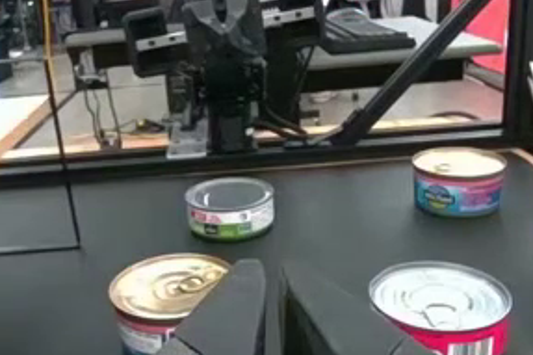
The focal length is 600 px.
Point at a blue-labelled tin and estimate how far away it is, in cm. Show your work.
Position in the image: (455, 173)
Opposite edges: (415, 182), (502, 182)
Size in pixels = 502 − 415 = 87 px
True size ≈ 8.0 cm
Depth = focal length × true size / size in pixels = 600 × 8.0 / 87 = 55.2 cm
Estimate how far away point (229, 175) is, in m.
0.77
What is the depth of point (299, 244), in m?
0.56
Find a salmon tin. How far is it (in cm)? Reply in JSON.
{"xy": [158, 289], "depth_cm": 40.6}
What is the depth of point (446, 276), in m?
0.41
